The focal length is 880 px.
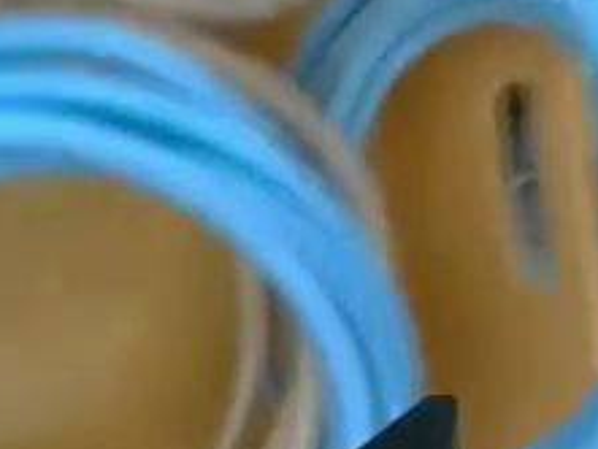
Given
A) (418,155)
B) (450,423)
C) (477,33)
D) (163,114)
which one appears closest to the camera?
(450,423)

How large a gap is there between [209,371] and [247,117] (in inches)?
3.87

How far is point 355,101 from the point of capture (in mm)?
181

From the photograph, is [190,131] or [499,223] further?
[499,223]

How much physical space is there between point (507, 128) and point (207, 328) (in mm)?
90

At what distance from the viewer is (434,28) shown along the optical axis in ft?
0.551

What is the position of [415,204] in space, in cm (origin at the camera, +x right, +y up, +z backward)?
(2.7, 0.5, -20.5)

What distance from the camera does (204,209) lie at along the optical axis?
0.442ft

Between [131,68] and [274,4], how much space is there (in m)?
0.047

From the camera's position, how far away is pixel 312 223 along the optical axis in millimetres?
142

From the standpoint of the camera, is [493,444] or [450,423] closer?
[450,423]

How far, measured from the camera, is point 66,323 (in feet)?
0.707

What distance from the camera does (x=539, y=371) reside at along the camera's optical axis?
0.554 ft

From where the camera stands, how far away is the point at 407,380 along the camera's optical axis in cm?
15.0

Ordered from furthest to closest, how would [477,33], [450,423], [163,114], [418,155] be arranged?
[418,155]
[477,33]
[163,114]
[450,423]

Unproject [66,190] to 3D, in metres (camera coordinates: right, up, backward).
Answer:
(-0.051, 0.007, -0.216)

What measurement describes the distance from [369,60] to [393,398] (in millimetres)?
69

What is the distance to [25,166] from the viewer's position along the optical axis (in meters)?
0.132

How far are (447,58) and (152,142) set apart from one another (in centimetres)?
7.7

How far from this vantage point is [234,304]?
22.2 centimetres

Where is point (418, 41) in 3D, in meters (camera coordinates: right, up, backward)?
(0.023, 0.035, -0.172)

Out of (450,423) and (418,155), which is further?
(418,155)

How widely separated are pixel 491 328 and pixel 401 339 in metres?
0.041
